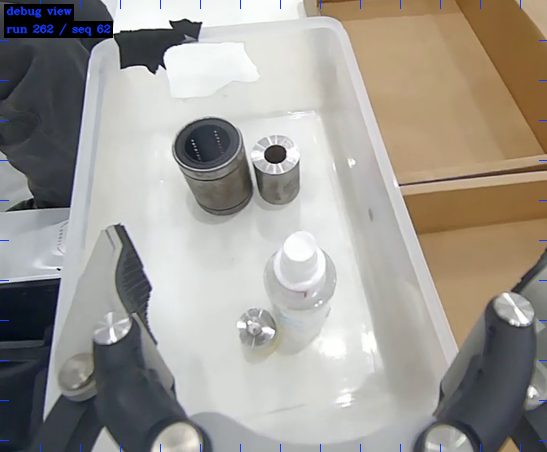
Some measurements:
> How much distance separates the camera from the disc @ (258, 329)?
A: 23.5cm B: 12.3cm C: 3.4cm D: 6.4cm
A
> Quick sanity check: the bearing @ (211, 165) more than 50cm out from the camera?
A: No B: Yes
A
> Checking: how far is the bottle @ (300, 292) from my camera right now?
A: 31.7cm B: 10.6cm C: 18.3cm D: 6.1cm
C
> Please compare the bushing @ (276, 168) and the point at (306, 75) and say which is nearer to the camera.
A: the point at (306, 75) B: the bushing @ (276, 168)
B
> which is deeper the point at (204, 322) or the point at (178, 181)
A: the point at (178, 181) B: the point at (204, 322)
A
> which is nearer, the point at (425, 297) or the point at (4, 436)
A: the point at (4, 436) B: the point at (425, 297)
B
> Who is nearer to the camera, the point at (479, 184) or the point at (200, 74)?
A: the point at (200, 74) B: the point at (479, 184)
B
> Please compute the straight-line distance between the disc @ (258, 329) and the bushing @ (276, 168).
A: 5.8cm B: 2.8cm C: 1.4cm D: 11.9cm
D
